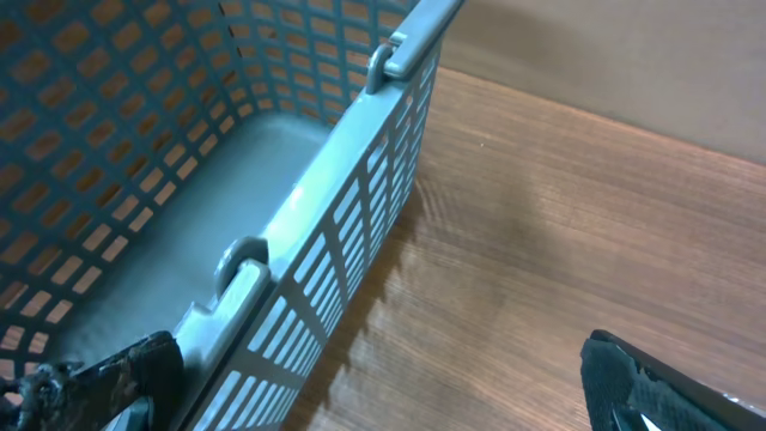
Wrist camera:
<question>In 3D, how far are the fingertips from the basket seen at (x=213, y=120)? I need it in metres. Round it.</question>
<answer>0.42</answer>
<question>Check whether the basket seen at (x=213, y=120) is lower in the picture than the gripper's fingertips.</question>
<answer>no</answer>
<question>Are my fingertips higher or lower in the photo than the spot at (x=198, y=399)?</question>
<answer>higher</answer>
